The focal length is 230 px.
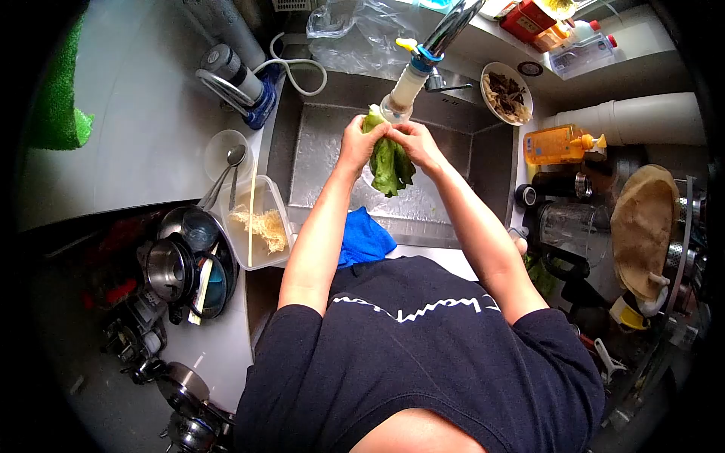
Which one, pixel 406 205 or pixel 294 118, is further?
pixel 406 205

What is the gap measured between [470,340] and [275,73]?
579 mm

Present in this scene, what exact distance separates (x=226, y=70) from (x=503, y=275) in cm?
51.0

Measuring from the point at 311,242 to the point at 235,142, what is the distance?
30.5 cm

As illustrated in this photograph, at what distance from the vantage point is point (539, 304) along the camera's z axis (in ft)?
0.710

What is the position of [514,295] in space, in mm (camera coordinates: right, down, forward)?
(184, 101, 244)

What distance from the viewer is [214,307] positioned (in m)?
0.393

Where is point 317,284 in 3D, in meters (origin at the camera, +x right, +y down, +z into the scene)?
(-0.075, 0.095, 0.313)

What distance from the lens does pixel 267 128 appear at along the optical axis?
0.444 m

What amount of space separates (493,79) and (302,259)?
2.023ft

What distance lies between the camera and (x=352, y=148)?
36.6 centimetres

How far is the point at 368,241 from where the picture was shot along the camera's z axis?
484mm

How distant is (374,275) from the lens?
37.7cm

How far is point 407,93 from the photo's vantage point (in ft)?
0.819

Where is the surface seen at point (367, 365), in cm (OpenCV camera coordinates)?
(-0.3, 12.9, 17.2)

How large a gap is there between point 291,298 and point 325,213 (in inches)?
5.30

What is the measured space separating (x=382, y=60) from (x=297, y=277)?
1.455ft

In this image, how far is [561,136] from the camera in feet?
1.283

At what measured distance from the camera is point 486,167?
83.5 cm
